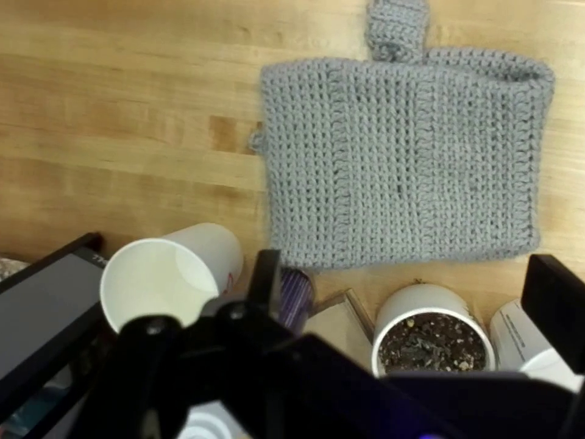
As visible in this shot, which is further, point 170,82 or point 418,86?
point 170,82

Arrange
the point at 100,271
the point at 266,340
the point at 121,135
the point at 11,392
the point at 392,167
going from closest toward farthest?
1. the point at 266,340
2. the point at 11,392
3. the point at 392,167
4. the point at 100,271
5. the point at 121,135

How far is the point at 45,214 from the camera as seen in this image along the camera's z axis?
1.289 feet

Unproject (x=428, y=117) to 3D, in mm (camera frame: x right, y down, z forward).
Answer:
(92, -69, 297)

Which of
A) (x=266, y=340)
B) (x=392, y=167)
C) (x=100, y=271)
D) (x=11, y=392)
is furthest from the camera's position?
(x=100, y=271)

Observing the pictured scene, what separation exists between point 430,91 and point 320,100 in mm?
75

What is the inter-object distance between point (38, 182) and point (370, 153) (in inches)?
10.86

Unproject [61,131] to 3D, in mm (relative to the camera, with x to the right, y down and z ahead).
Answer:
(-184, -71, 373)

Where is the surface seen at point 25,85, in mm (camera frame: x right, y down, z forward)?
(-210, -106, 370)

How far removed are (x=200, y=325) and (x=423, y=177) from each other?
0.756 feet

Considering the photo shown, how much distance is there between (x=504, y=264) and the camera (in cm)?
32.6

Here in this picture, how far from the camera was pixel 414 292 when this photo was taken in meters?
0.323

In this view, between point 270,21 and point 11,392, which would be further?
point 270,21

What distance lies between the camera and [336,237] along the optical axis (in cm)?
31.9

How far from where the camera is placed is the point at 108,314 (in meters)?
0.296

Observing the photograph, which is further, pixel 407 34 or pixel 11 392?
pixel 407 34

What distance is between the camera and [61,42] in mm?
357

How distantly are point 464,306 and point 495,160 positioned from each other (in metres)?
0.106

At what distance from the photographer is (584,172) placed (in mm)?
301

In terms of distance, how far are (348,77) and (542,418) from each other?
0.845 feet

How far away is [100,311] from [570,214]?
33.4cm

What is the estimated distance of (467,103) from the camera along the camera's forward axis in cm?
28.9

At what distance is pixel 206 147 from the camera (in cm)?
35.4
